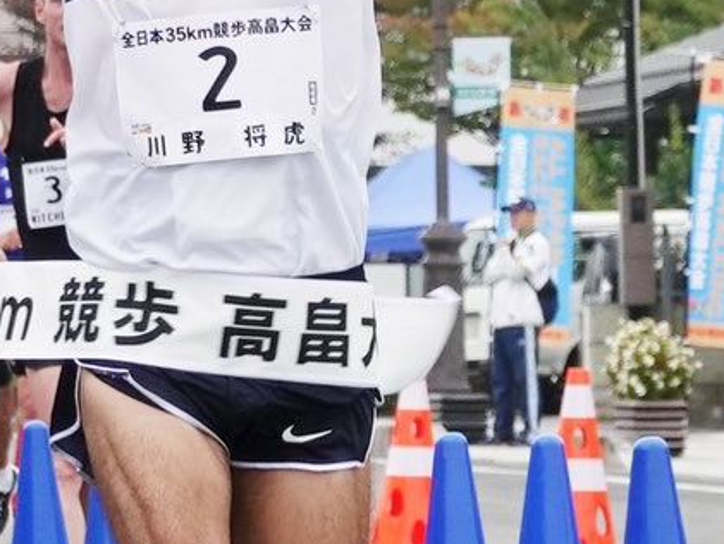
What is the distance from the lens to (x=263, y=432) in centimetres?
697

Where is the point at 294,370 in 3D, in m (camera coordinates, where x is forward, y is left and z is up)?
(6.88, 0.10, -0.15)

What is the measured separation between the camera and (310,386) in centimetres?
693

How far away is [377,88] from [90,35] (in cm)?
45

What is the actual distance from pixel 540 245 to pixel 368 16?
26722 mm

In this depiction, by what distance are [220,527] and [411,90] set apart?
64.8 meters

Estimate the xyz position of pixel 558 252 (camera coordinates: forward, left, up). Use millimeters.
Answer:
(37161, -1614, 164)

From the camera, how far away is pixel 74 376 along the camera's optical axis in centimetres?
744

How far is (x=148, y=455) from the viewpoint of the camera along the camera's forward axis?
6.87 m

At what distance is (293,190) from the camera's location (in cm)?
693

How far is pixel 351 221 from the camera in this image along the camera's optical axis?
6.99 meters

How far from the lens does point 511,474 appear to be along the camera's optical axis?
94.6ft

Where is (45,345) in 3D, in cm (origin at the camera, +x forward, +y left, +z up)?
(701, 49, -11)

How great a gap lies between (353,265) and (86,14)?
1.87 feet

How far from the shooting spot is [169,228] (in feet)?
22.7

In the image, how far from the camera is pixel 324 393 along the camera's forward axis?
22.8 feet
